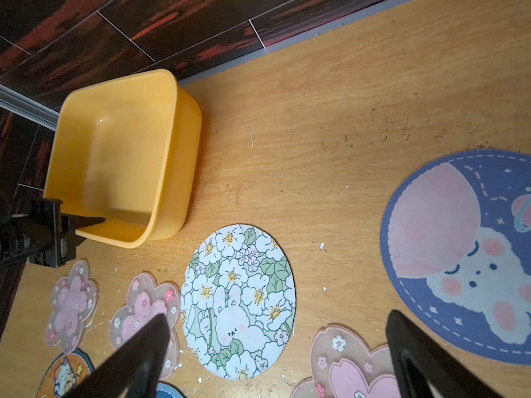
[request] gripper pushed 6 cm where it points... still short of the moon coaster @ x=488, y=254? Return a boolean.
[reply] True
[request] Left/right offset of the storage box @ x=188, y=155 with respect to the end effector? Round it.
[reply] 12 cm to the left
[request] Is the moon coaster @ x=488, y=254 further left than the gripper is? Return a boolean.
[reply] False
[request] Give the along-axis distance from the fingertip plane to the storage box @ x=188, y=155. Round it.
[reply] 26 cm
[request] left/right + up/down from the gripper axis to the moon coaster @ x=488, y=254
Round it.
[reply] 20 cm to the right; 5 cm down
